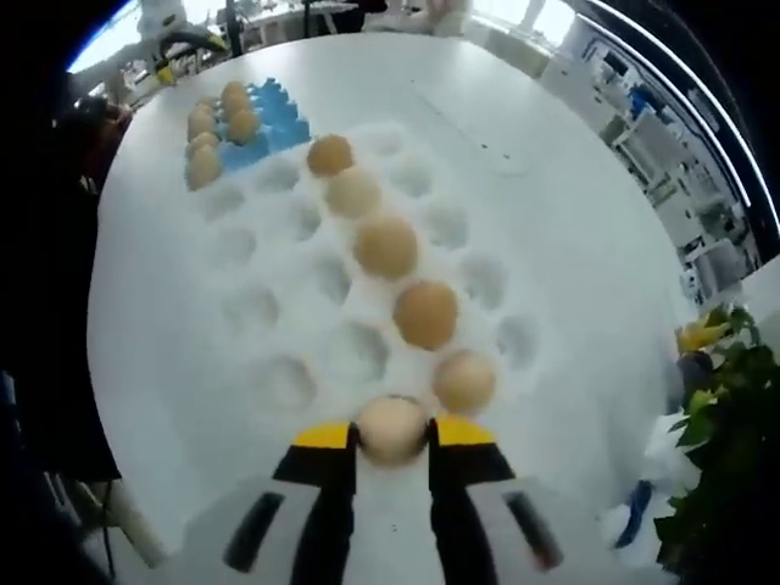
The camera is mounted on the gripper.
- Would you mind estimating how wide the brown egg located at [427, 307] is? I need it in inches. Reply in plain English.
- It measures about 1.5 inches.
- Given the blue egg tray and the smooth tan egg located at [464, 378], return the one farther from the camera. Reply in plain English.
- The blue egg tray, it's more distant.
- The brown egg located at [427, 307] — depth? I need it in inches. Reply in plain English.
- About 5.9 inches.
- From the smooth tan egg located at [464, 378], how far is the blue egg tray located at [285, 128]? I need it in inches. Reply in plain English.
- Somewhere around 11.5 inches.
